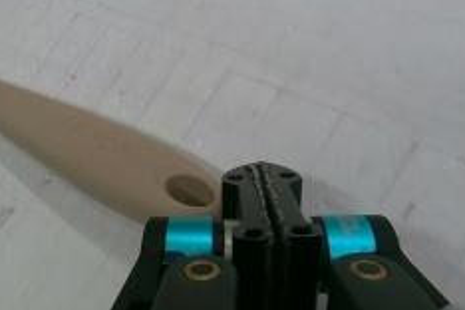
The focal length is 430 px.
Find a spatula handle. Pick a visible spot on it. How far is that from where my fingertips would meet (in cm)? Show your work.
Where the fingertips would meet: pixel (247, 209), depth ≈ 11.2 cm
Spatula handle: pixel (120, 165), depth ≈ 11.3 cm
Forward = object depth − fingertip depth = 11.3 − 11.2 = 0.1 cm
Right of the fingertips ≈ -3.3 cm
Down from the fingertips ≈ -1.1 cm
Distance = √(forward² + right² + down²) = √(0.1² + (-3.3)² + (-1.1)²) = 3.5 cm
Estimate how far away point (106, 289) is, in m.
0.12
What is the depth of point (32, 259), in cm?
13.8
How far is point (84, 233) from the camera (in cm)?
13.4
